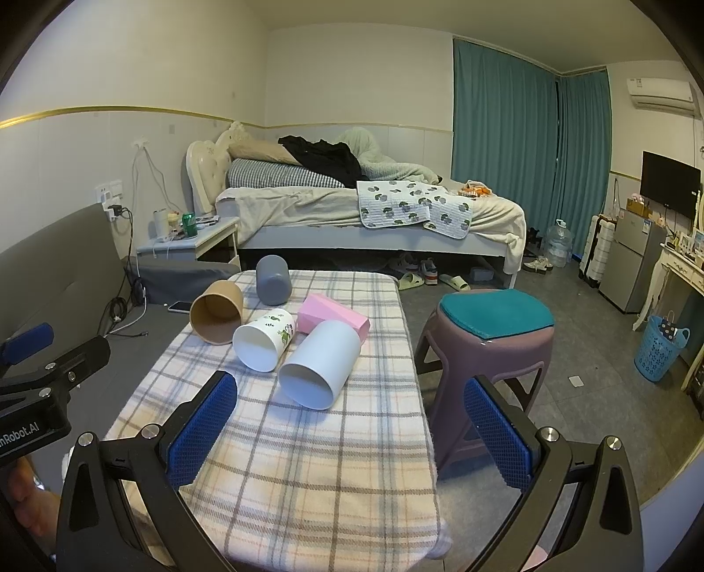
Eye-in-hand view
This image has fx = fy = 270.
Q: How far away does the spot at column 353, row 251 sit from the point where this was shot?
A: 180.3 cm, roughly.
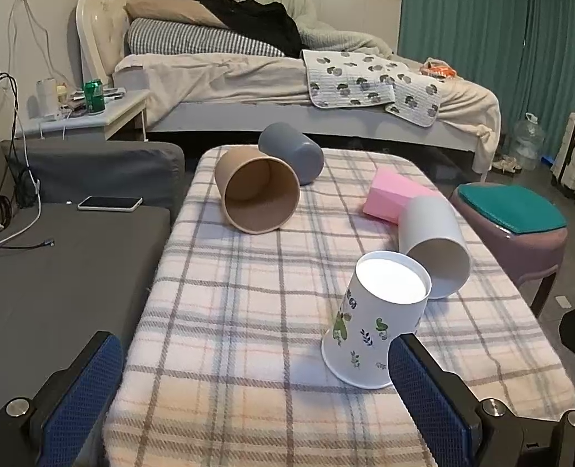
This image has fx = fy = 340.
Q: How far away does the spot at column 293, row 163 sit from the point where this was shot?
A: 47.0 cm, roughly.
